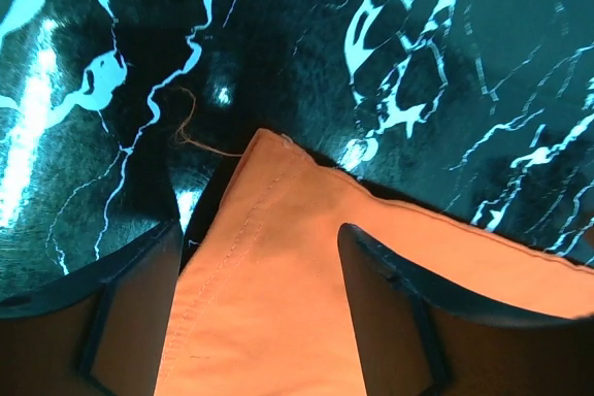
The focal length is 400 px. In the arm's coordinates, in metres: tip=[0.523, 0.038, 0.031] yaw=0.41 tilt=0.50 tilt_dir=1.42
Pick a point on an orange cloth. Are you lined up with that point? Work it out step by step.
Orange cloth: pixel (260, 350)
Spot straight below the gripper: (252, 216)
Error right in the image ≈ 0.005 m
Error up in the image ≈ -0.081 m
Image right, in the arm's axes = (cos(yaw), sin(yaw)) = (cos(0.41), sin(0.41)) = (0.917, 0.399)
Image up, in the arm's axes = (-sin(yaw), cos(yaw)) = (-0.399, 0.917)
Move = error right · image right + error up · image up = 0.005 · (0.917, 0.399) + (-0.081) · (-0.399, 0.917) = (0.037, -0.072) m
New position = tip + move = (0.523, 0.038) + (0.037, -0.072) = (0.560, -0.034) m
Distance to move = √(0.037² + (-0.072)²) = 0.081 m
Lined up (within 0.02 m)? 0.081 ≥ 0.02, so no
